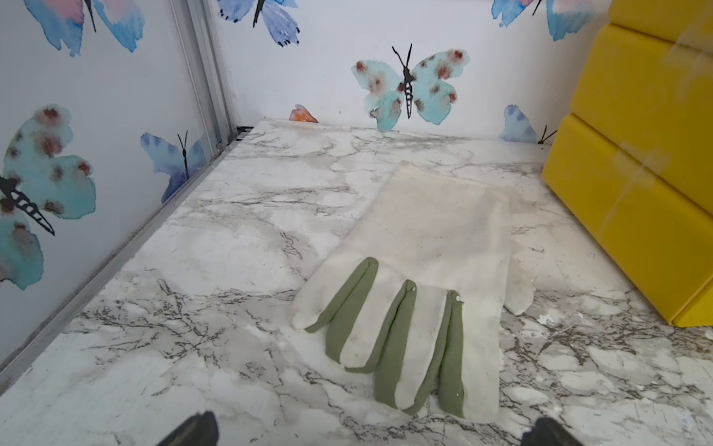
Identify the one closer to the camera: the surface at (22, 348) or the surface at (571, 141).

the surface at (22, 348)

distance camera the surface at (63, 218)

approximately 31 centimeters

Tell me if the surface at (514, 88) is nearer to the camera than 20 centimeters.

no

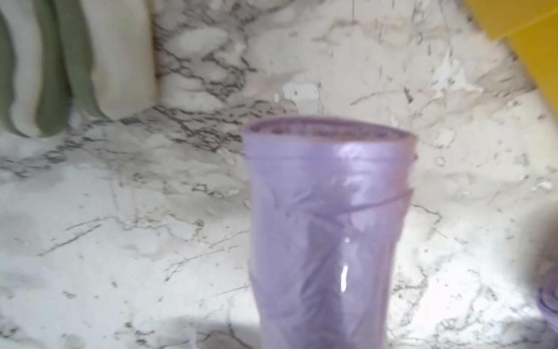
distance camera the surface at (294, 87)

approximately 14 centimeters

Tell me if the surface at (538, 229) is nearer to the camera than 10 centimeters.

no

